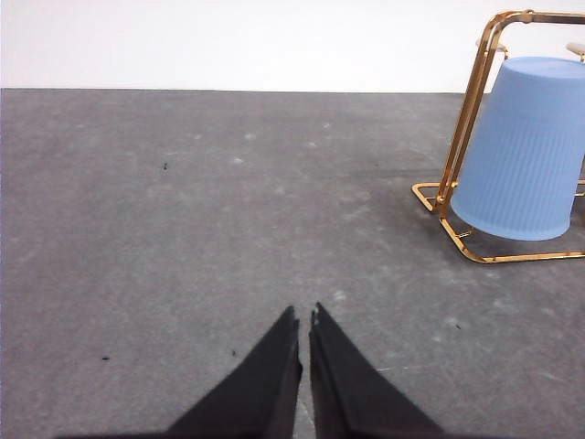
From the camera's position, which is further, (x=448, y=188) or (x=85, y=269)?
(x=448, y=188)

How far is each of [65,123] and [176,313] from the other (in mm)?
395

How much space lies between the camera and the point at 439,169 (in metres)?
0.482

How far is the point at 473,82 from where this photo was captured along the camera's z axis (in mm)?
323

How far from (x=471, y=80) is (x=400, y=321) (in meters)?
0.192

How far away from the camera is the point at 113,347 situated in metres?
0.248

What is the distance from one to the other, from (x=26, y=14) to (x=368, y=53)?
1.709ft

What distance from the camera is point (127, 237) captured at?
340 millimetres

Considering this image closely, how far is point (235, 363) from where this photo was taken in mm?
243

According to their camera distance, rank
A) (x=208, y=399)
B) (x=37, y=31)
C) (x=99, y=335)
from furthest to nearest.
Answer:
(x=37, y=31) → (x=99, y=335) → (x=208, y=399)

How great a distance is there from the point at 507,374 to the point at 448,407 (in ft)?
0.157

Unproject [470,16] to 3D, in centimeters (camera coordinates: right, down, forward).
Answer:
(26.9, -32.8, 67.9)

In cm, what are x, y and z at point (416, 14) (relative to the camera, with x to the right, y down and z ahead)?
(17.9, -32.7, 66.7)

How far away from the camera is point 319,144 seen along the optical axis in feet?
1.723

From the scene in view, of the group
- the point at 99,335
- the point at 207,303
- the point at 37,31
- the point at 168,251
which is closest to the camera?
the point at 99,335

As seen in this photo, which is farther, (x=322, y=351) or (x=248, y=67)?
(x=248, y=67)

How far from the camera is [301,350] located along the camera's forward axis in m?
0.112

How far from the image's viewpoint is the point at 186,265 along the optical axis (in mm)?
314

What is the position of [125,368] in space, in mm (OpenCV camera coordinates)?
(-101, 85, 237)

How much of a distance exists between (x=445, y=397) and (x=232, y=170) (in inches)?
12.17

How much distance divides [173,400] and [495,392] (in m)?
0.179

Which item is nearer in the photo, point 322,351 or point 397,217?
point 322,351

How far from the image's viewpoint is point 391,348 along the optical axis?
259 millimetres
